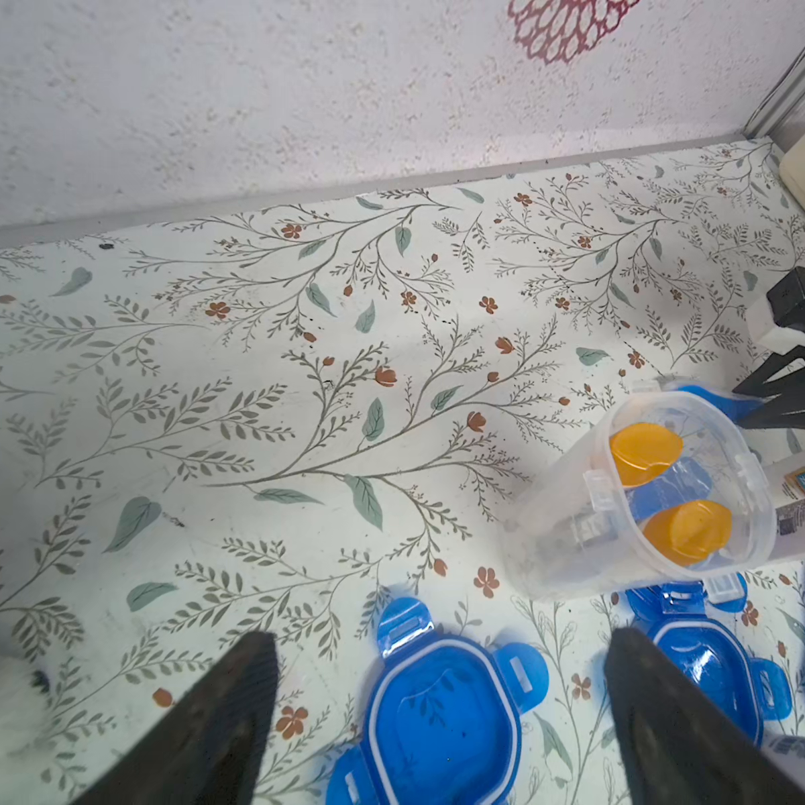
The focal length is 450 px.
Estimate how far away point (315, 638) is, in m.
0.246
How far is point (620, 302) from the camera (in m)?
0.424
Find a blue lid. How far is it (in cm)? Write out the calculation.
Position in the image: (438, 750)
Edges: (370, 701), (520, 747)
Span in the image = √((520 − 370)² + (747 − 701)²) = 157 px
Physical span ≈ 8.3 cm
Depth = focal length × physical span / span in the image = 450 × 8.3 / 157 = 23.8 cm
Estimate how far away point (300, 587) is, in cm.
25.5
